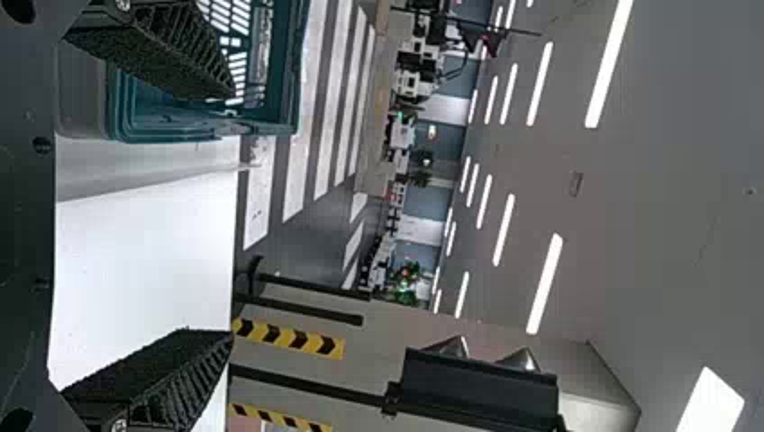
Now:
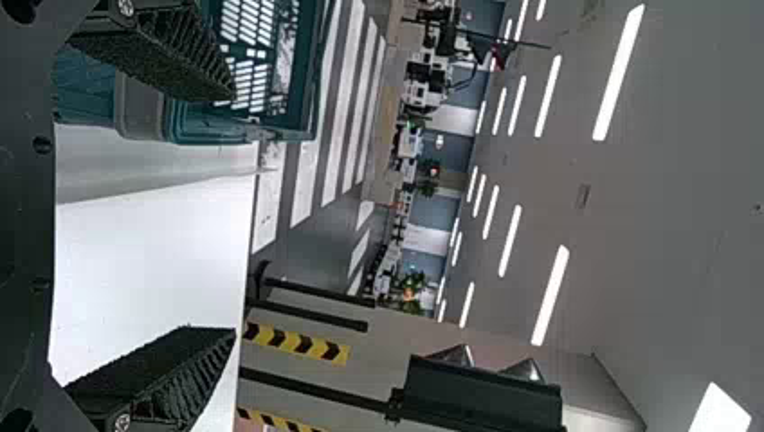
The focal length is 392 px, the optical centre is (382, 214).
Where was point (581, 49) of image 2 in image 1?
[572, 35]
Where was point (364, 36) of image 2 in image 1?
[353, 26]
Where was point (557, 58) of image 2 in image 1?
[549, 45]
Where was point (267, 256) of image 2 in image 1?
[260, 251]
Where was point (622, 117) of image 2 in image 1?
[614, 104]
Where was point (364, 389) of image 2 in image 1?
[361, 384]
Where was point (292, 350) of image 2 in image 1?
[287, 345]
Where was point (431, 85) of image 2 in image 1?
[422, 74]
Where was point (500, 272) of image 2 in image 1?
[494, 261]
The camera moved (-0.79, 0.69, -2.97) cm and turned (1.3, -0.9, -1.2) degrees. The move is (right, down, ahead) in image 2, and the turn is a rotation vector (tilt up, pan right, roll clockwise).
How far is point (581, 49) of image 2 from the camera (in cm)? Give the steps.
In image 1: (572, 35)
Lens distortion: small
Without the rotation = (572, 35) rotated by (-1.3, 0.9, 1.2) degrees = (581, 48)
Disparity in y = 48 - 49 = -1 px, too small to triangulate
Depth by eye ≈ 507.9 cm
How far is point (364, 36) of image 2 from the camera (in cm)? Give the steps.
In image 1: (353, 26)
Lens distortion: small
Without the rotation = (353, 26) rotated by (-1.3, 0.9, 1.2) degrees = (363, 37)
Disparity in x = 363 - 364 = -1 px, too small to triangulate
Depth by eye ≈ 464.4 cm
